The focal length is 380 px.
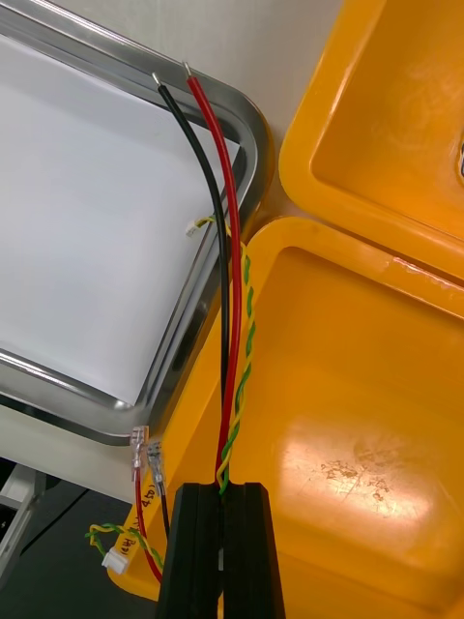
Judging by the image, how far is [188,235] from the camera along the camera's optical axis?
0.847 feet

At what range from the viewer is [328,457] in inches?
12.39

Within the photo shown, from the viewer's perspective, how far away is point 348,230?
0.622 ft

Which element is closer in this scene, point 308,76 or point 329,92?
point 329,92

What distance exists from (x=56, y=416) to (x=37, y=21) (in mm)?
249

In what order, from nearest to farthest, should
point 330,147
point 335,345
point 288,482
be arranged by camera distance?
point 330,147, point 335,345, point 288,482

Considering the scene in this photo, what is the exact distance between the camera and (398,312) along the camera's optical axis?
268mm

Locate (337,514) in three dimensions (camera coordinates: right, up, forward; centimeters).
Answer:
(10.1, -18.1, 33.5)

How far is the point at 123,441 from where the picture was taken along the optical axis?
0.948ft

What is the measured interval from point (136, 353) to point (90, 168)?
0.135 meters

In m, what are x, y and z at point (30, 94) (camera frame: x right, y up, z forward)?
(-0.120, 0.134, 0.234)

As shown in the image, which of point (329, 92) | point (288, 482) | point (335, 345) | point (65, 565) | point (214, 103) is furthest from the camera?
point (65, 565)

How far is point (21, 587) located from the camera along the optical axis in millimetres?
889

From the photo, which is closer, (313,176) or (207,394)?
(313,176)

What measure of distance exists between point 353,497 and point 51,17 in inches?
15.60

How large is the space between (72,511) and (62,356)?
652 millimetres

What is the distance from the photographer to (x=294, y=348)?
0.929 feet

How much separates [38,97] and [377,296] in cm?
25.6

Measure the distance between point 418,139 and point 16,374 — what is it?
0.324m

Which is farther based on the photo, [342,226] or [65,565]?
[65,565]

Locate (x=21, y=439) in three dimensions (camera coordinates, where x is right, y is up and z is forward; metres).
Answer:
(-0.179, -0.116, 0.335)

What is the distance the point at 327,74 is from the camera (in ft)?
0.542

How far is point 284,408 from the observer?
301 mm
